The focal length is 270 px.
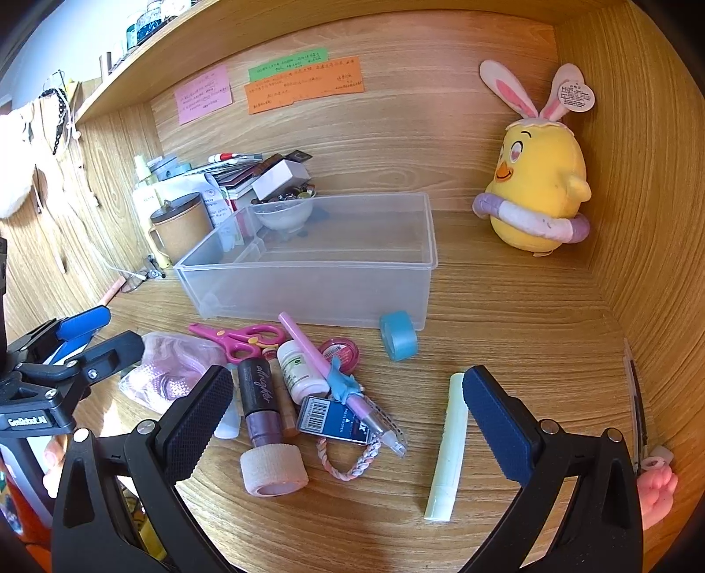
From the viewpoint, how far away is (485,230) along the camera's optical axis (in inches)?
14.39

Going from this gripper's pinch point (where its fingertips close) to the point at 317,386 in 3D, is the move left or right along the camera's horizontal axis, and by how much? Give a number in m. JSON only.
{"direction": "left", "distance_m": 0.022}

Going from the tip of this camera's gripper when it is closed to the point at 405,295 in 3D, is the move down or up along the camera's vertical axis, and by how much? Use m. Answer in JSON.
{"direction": "up", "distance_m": 0.034}

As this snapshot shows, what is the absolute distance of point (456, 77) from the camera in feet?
0.933

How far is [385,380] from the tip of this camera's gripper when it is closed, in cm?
8.8

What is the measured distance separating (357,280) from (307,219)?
186mm

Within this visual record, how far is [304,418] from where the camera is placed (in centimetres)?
17.3

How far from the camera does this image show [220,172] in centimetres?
34.4

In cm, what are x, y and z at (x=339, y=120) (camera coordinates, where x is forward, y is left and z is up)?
(37.7, 1.3, 27.8)

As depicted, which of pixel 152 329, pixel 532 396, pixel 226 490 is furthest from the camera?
pixel 152 329

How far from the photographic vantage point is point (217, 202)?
15.43 inches

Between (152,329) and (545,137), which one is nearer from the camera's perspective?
(545,137)

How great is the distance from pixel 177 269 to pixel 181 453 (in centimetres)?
24.1

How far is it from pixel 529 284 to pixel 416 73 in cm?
33.5

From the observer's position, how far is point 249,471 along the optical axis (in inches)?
4.91

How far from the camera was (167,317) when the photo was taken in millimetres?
314

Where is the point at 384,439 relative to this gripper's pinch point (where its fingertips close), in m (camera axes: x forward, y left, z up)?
(0.025, -0.022, -0.056)

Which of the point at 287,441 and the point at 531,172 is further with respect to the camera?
the point at 531,172

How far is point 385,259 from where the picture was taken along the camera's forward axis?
33.8 cm

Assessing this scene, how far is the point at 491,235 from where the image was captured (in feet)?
1.160

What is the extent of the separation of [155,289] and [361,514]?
44.3 cm

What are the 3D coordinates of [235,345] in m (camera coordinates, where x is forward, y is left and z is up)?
(0.244, 0.108, -0.051)

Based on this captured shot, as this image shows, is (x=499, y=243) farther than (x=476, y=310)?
Yes

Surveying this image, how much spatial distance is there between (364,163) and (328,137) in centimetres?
7.6

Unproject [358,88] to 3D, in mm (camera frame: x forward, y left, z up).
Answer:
(335, -16, 315)

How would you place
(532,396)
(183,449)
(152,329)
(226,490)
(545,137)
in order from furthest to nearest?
1. (152,329)
2. (545,137)
3. (532,396)
4. (226,490)
5. (183,449)

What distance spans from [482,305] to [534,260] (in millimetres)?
128
